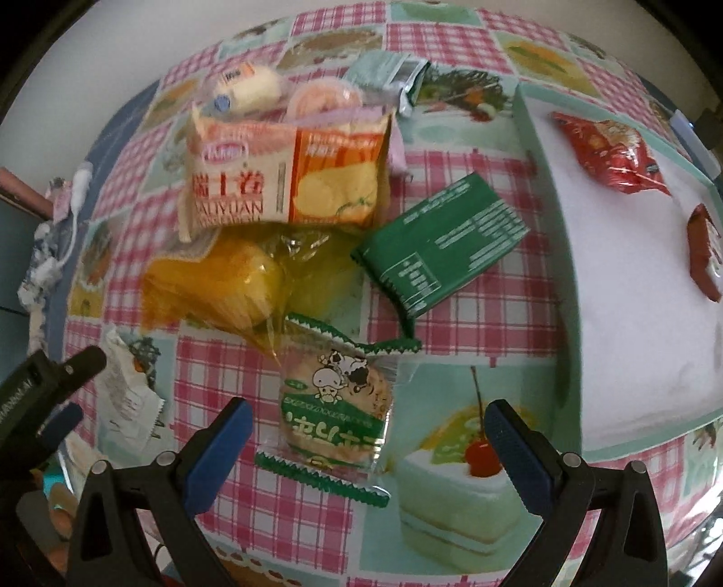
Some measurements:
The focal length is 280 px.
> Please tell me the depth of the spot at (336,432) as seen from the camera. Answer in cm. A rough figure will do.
11 centimetres.
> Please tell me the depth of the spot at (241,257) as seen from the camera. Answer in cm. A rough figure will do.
11 centimetres.
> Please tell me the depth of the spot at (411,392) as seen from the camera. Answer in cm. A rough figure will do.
13 centimetres.
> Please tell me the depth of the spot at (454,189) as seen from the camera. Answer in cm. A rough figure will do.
11 centimetres.
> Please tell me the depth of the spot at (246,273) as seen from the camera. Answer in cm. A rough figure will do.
11 centimetres.
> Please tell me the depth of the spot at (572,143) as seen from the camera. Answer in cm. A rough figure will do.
13 centimetres.
